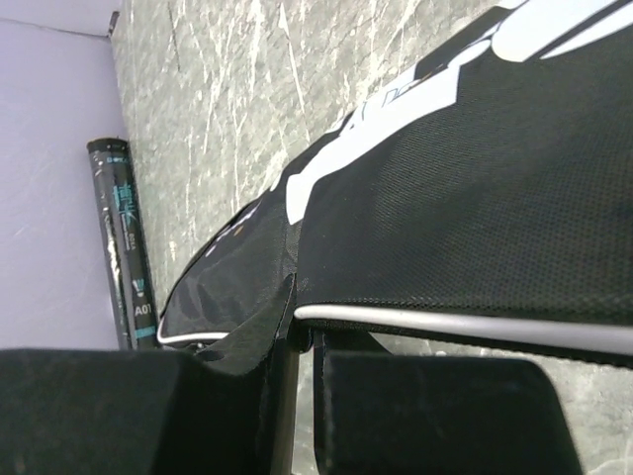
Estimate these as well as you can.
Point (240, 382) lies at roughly 4.4 centimeters from the camera.
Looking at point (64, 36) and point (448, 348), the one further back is point (64, 36).
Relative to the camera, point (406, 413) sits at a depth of 3.0 centimeters.
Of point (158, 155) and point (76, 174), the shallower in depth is point (158, 155).
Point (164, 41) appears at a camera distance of 53.2 centimeters.
